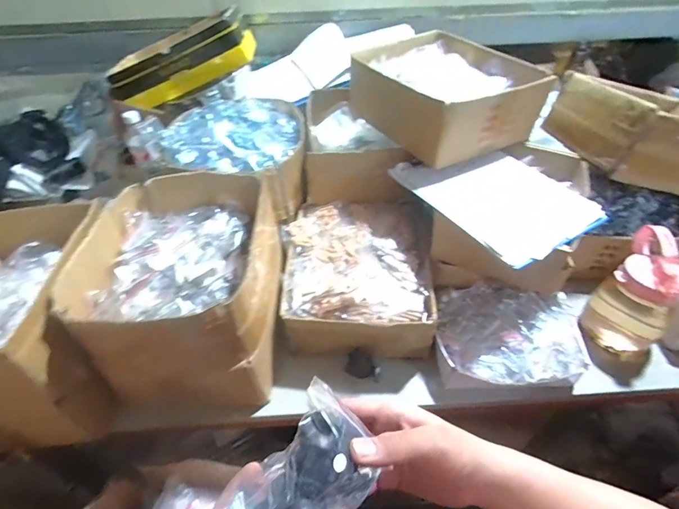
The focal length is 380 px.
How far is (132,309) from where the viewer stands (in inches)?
21.95

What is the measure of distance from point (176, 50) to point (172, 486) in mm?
912

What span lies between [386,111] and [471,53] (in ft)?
0.995

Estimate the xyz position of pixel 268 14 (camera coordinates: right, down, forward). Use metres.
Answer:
(-0.206, -0.697, 1.113)

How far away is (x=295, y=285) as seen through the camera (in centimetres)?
66.2

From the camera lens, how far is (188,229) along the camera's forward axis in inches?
27.01

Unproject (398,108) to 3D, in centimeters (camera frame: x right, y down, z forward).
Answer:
(10.3, -25.4, 66.8)

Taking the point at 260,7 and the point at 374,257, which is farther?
the point at 260,7

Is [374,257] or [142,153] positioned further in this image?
[142,153]

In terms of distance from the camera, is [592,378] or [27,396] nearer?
[27,396]

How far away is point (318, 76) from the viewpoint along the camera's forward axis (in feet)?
3.383

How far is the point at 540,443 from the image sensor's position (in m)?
1.218

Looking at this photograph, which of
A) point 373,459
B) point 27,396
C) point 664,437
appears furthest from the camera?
point 664,437

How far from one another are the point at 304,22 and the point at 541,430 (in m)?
1.453

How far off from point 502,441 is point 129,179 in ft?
4.635

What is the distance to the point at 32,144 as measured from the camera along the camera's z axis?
1.160 m

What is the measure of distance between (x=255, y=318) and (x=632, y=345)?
2.217 feet

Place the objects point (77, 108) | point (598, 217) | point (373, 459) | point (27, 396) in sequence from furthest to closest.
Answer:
point (77, 108) > point (598, 217) > point (27, 396) > point (373, 459)

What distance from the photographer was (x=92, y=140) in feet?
3.971

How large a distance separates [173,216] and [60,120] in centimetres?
81.8

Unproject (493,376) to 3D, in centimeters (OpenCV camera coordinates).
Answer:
(23.8, 18.9, 59.3)

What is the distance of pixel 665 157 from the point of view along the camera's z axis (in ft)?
2.331

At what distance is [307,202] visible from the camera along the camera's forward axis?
0.823 m
